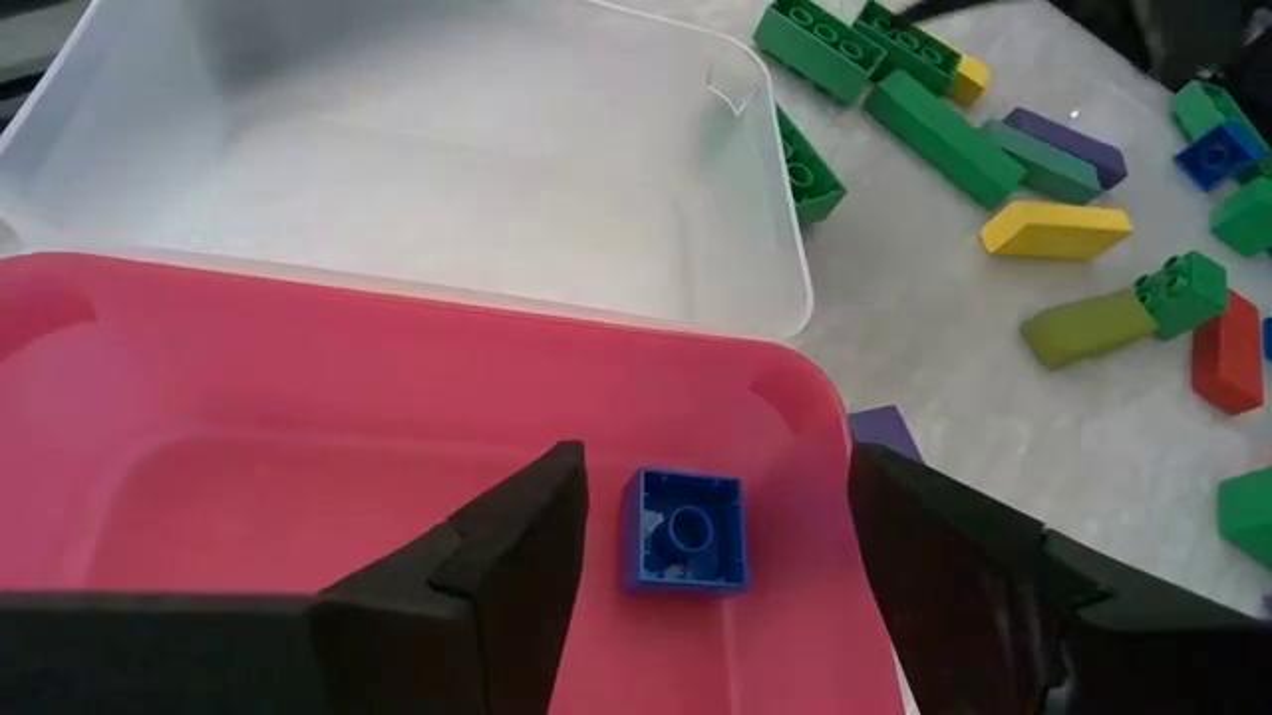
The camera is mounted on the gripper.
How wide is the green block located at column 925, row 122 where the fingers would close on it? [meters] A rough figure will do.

Around 0.03 meters, I'd say.

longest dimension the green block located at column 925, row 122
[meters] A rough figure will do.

Probably 0.09 meters.

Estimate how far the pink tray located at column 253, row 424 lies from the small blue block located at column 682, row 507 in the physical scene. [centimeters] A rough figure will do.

Roughly 12 centimeters.

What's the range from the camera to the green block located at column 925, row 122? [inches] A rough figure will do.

The camera is 13 inches from the green block located at column 925, row 122.

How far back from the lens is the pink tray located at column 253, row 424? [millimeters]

Its depth is about 178 millimeters.

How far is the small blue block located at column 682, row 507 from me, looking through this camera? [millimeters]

Roughly 183 millimeters.

